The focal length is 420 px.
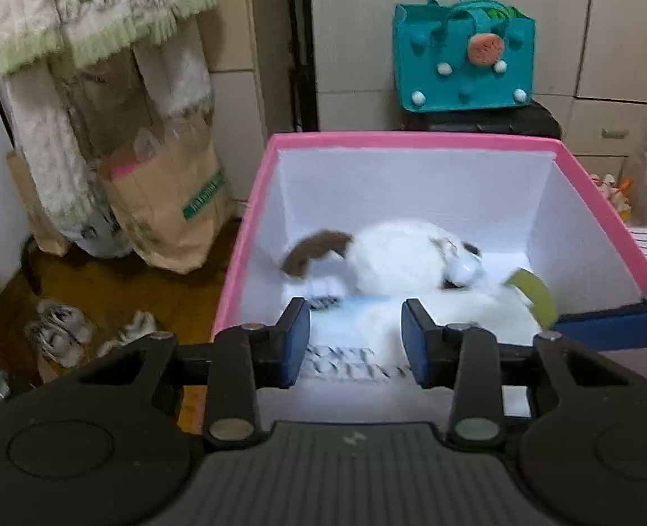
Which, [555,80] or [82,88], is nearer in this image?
[555,80]

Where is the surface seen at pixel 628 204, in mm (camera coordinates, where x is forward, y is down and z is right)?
(1031, -150, 934)

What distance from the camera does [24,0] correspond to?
0.43m

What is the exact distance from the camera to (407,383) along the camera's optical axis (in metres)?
0.18

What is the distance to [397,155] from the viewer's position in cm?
27.2

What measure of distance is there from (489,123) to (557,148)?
0.60 metres

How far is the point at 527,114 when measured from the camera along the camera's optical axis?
807 millimetres

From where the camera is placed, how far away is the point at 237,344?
4.08 inches

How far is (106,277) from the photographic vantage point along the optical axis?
49.98 inches

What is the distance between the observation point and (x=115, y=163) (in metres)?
0.96

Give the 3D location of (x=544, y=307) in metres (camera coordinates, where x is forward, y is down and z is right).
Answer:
(0.258, 0.034, 0.150)

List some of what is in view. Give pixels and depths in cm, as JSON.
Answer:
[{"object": "paper bag", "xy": [167, 201], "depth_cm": 94.6}, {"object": "teal felt bag", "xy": [464, 61], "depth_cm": 72.9}, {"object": "white tissue pack", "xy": [346, 367], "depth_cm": 18.7}, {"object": "pink box", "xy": [402, 139], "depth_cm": 26.5}]

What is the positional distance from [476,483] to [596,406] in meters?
0.03

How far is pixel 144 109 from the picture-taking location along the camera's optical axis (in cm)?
109.3

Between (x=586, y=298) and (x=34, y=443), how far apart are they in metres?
0.28

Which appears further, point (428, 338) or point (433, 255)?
point (433, 255)

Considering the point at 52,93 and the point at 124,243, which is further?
the point at 124,243

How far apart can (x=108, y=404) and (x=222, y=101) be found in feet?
3.90
